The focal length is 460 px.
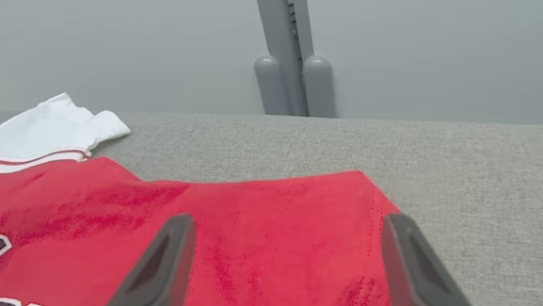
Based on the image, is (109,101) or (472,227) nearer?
(472,227)

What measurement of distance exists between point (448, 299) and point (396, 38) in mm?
541

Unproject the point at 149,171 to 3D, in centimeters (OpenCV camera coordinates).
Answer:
(-8.5, 1.3, 32.3)

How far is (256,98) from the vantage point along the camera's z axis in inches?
28.14

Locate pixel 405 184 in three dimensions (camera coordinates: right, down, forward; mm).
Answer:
(78, 18, 271)

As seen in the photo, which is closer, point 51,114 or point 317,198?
point 317,198

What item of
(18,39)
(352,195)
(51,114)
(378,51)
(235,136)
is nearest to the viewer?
(352,195)

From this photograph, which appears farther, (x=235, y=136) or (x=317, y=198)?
(x=235, y=136)

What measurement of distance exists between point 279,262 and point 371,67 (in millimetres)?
449

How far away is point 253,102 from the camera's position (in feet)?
2.365

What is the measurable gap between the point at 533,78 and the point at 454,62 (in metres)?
0.094

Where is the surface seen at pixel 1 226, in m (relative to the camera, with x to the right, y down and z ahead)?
(-0.155, 0.042, 0.267)

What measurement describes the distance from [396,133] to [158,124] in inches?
7.32

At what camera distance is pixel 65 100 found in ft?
1.462

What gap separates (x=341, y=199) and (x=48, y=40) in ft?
2.232

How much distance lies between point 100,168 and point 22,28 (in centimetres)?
58.1

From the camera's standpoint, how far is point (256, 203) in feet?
0.800

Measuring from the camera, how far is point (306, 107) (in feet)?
2.318

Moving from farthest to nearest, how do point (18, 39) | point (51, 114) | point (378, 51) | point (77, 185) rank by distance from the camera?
point (18, 39) → point (378, 51) → point (51, 114) → point (77, 185)

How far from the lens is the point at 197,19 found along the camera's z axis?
0.650 meters

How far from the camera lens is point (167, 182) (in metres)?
0.284

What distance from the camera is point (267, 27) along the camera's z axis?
2.068 ft

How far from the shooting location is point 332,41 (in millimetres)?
613
